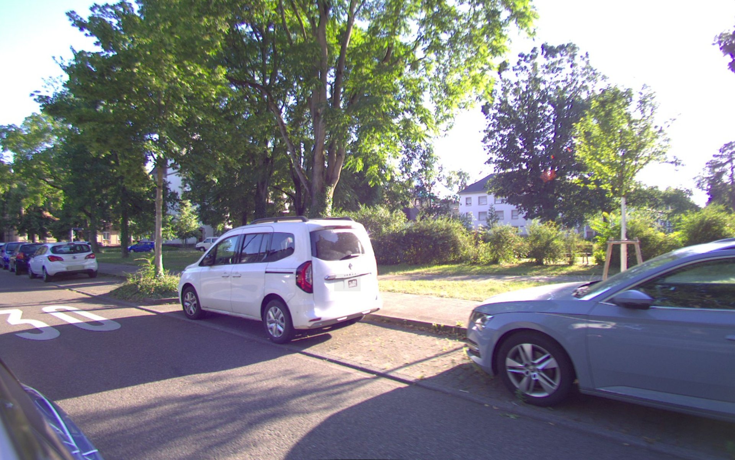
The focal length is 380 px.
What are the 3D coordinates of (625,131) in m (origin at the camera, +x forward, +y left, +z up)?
(8.54, -5.90, 2.11)

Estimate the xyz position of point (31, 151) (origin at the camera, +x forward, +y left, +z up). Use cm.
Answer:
(3207, 2775, 632)

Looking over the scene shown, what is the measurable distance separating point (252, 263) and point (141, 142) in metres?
7.57

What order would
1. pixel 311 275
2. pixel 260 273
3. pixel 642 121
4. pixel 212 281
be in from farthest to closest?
pixel 642 121 > pixel 212 281 > pixel 260 273 > pixel 311 275

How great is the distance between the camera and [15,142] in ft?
111

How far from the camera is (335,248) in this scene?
550cm

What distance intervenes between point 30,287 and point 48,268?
4.86 feet

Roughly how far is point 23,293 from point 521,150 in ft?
172

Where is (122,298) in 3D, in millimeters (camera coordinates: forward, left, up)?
(10056, 6298, -1790)

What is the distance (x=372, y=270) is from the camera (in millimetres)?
6242

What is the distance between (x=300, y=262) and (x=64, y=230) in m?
60.5

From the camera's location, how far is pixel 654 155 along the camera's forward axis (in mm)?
8656

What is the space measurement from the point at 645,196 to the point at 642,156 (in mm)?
52726

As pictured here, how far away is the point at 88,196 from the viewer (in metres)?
26.6

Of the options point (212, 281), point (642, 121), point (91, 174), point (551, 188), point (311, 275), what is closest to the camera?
point (311, 275)

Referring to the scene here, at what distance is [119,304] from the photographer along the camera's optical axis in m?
9.28

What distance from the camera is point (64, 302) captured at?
31.6 feet

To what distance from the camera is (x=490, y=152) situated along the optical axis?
60.9m

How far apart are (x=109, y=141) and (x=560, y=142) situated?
47698mm

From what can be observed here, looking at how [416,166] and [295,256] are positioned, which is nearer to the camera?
[295,256]

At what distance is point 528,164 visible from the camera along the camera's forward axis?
2166 inches

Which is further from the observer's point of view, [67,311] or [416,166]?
[416,166]

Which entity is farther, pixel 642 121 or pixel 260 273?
pixel 642 121
